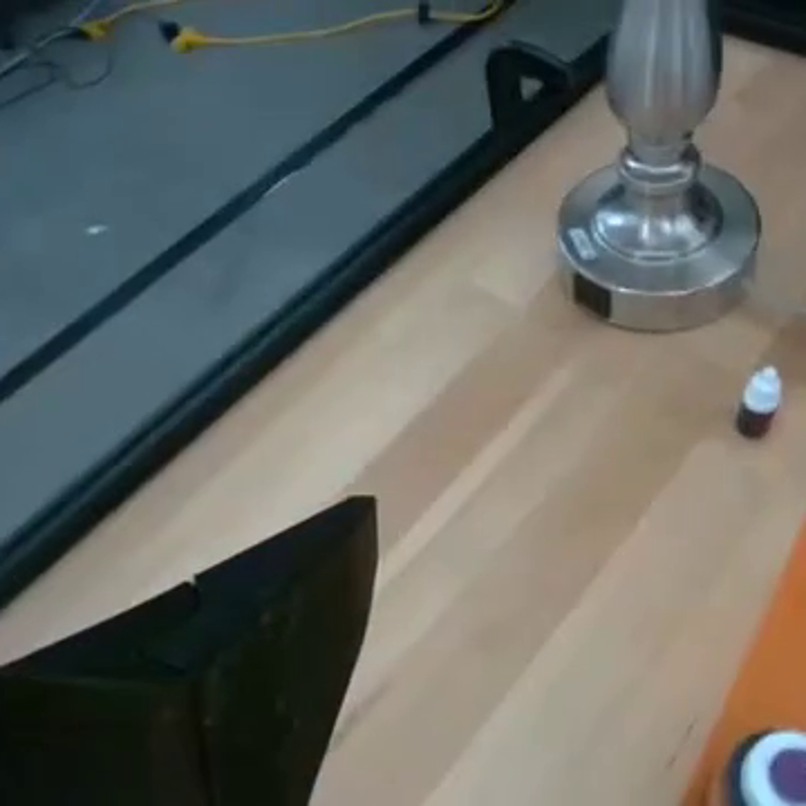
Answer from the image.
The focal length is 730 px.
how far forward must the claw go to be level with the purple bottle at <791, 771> around 8.1 cm
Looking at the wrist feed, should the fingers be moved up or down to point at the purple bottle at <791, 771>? down
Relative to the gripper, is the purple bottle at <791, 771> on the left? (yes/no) no
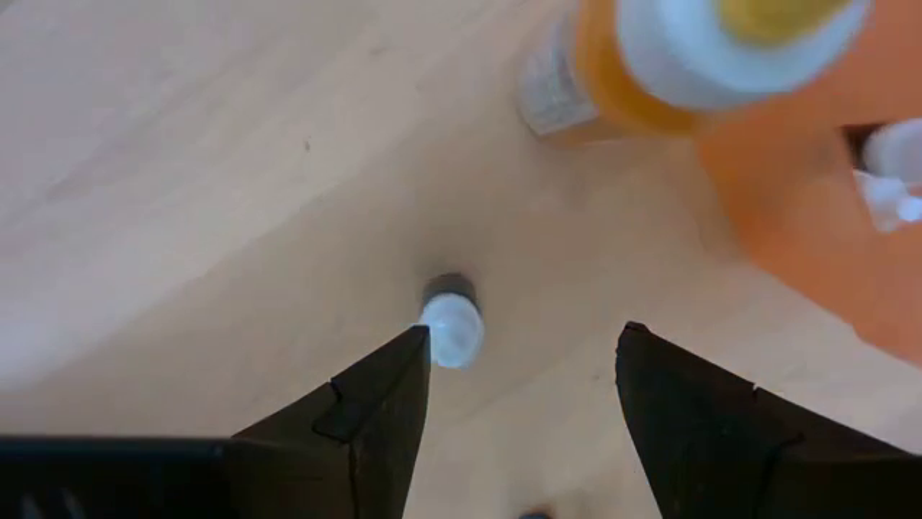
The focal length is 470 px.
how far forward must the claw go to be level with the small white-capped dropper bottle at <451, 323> around 2.5 cm
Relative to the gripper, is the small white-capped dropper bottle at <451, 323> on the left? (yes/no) yes
